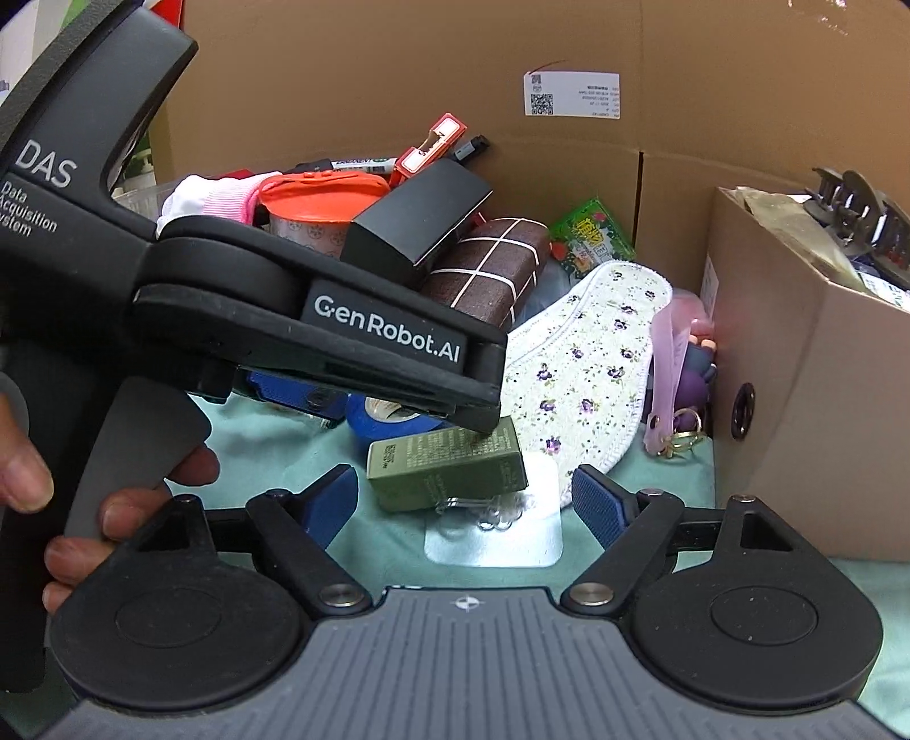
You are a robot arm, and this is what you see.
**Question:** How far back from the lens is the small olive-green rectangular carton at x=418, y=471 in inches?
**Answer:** 6.0 inches

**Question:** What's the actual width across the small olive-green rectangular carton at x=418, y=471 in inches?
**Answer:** 1.1 inches

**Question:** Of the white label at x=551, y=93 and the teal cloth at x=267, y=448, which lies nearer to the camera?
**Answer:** The teal cloth

